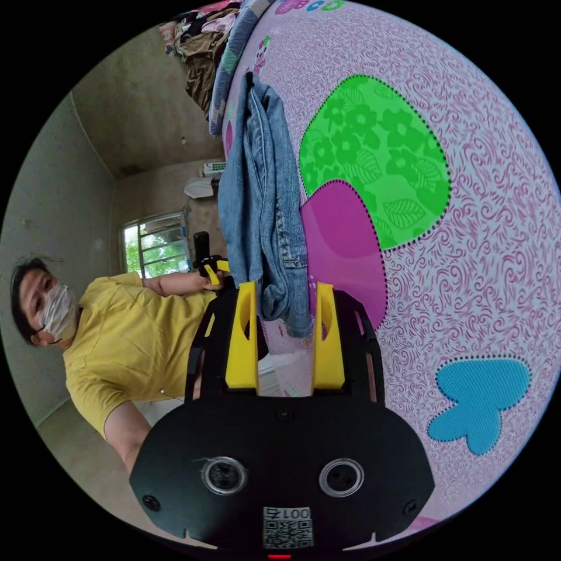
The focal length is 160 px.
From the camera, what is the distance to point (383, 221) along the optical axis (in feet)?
0.352

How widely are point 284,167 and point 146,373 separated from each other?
673mm

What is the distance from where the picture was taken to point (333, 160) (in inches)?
5.04

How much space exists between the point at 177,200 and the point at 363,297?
2.989 m

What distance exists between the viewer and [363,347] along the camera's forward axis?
0.240 feet

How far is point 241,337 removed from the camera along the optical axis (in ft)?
0.254

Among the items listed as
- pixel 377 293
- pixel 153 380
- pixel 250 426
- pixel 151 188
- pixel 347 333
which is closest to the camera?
pixel 250 426

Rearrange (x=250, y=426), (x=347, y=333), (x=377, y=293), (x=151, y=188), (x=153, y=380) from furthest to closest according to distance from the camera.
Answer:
1. (x=151, y=188)
2. (x=153, y=380)
3. (x=377, y=293)
4. (x=347, y=333)
5. (x=250, y=426)

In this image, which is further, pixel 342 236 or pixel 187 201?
pixel 187 201

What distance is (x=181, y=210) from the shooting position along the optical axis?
2.159 meters

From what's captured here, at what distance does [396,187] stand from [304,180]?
11.9 cm

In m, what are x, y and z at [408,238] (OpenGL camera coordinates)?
(0.089, 0.034, -0.092)

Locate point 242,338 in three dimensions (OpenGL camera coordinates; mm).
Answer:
(-19, -25, -77)

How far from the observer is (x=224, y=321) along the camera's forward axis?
86 mm

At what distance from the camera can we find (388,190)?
9.4 centimetres

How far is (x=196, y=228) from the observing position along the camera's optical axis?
2258 millimetres

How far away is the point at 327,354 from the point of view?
0.070m

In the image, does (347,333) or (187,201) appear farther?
(187,201)

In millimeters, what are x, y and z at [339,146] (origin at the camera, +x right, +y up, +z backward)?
(54, 132, -115)

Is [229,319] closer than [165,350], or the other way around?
[229,319]

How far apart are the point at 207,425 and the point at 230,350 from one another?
1.42 inches

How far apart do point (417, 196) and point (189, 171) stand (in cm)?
321.1

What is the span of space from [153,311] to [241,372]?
1.964 feet
